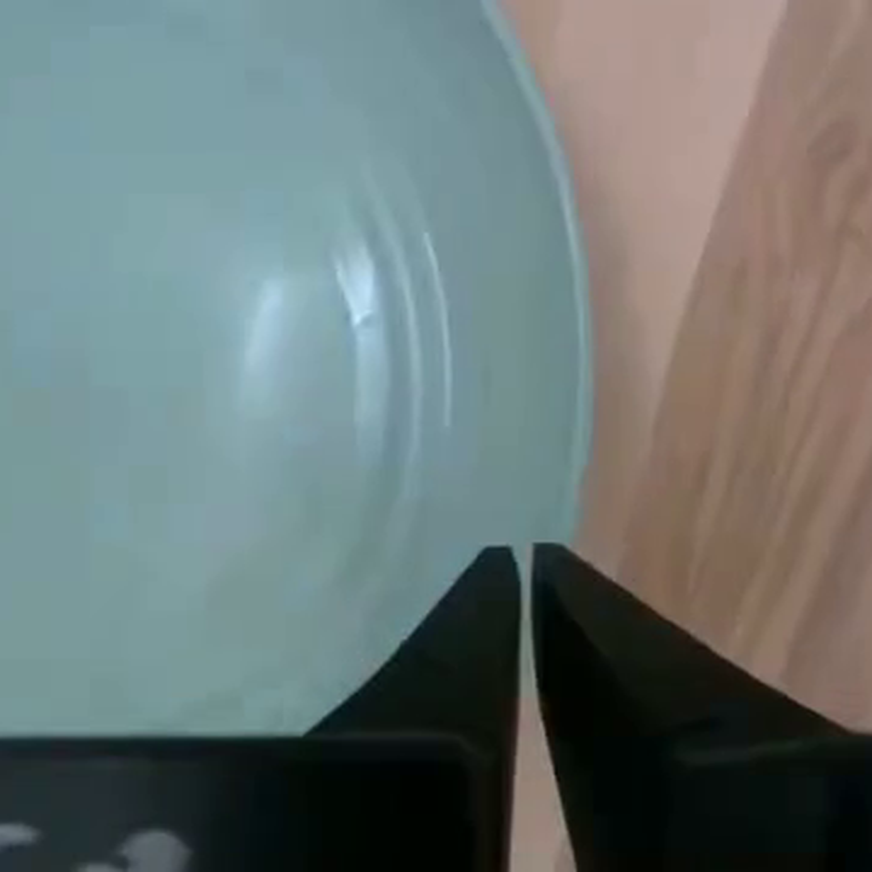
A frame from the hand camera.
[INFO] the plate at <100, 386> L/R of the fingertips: left
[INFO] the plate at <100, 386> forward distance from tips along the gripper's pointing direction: 7.1 centimetres
